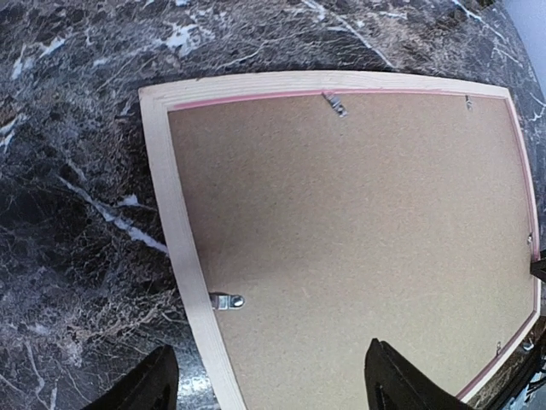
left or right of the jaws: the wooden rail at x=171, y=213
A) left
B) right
A) left

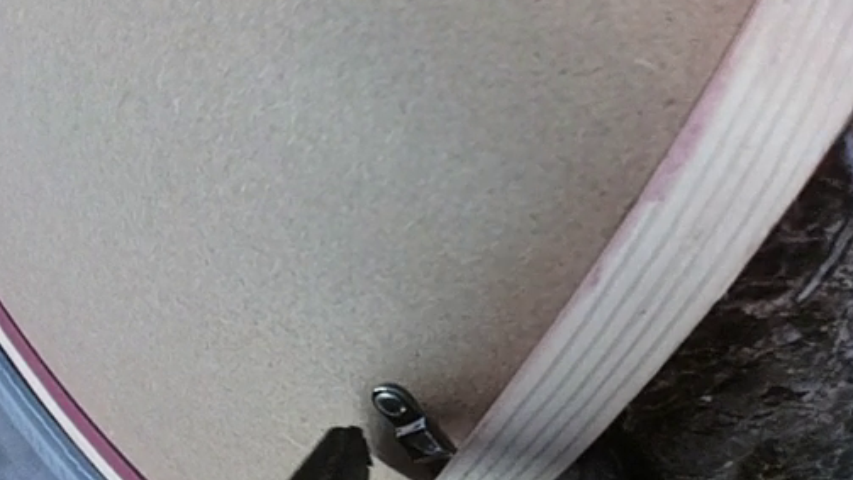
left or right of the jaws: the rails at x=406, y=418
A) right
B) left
B) left

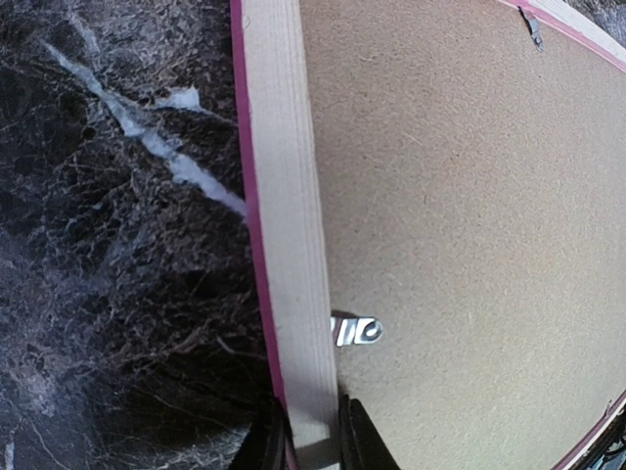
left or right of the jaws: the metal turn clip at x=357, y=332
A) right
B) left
A) right

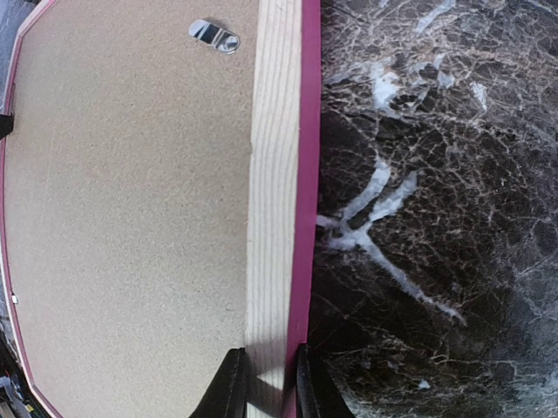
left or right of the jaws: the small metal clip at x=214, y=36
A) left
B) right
A) left

